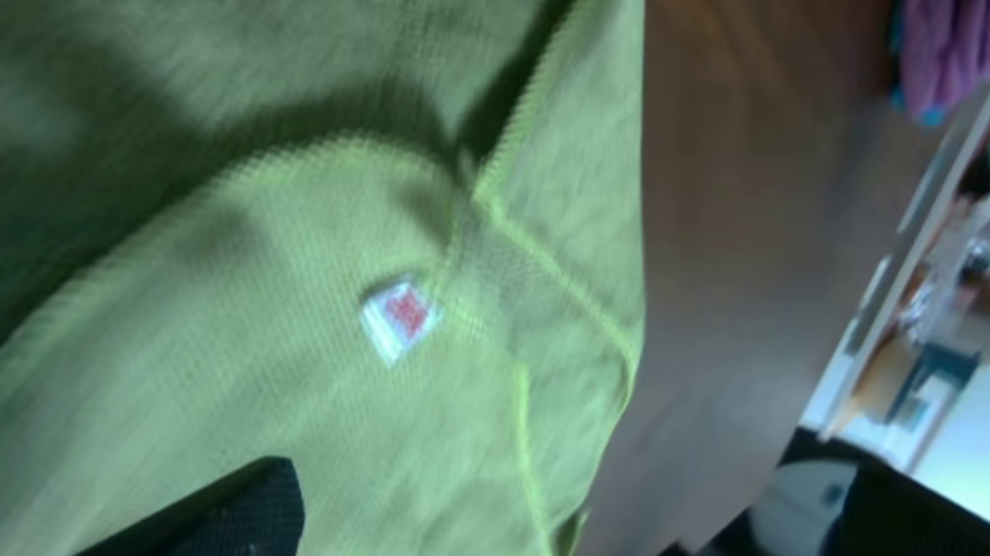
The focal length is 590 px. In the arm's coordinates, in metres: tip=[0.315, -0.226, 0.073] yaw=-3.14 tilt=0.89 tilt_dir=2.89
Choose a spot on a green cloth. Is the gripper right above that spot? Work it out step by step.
Green cloth: at (190, 367)
Going straight down, the gripper lands at: (307, 295)
Error right in the image ≈ -0.026 m
Error up in the image ≈ -0.006 m
Image right, in the arm's axes = (cos(yaw), sin(yaw)) = (cos(-3.14), sin(-3.14)) = (-1.000, -0.002)
Image up, in the arm's axes = (-sin(yaw), cos(yaw)) = (0.002, -1.000)
Move = error right * image right + error up * image up = -0.026 * (-1.000, -0.002) + (-0.006) * (0.002, -1.000) = (0.026, 0.006) m
Goal = tip + move = (0.315, -0.226) + (0.026, 0.006) = (0.341, -0.220) m
Length of the move = sqrt(0.026^2 + 0.006^2) = 0.027 m
Lined up (within 0.02 m)? 0.027 >= 0.02, so no
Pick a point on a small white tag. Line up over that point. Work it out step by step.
Small white tag: at (398, 316)
Going straight down, the gripper lands at: (307, 295)
Error right in the image ≈ 0.021 m
Error up in the image ≈ -0.018 m
Image right, in the arm's axes = (cos(yaw), sin(yaw)) = (cos(-3.14), sin(-3.14)) = (-1.000, -0.002)
Image up, in the arm's axes = (-sin(yaw), cos(yaw)) = (0.002, -1.000)
Move = error right * image right + error up * image up = 0.021 * (-1.000, -0.002) + (-0.018) * (0.002, -1.000) = (-0.021, 0.018) m
Goal = tip + move = (0.315, -0.226) + (-0.021, 0.018) = (0.294, -0.208) m
Length of the move = sqrt((-0.021)^2 + 0.018^2) = 0.028 m
Lined up already (within 0.02 m)? 0.028 >= 0.02, so no
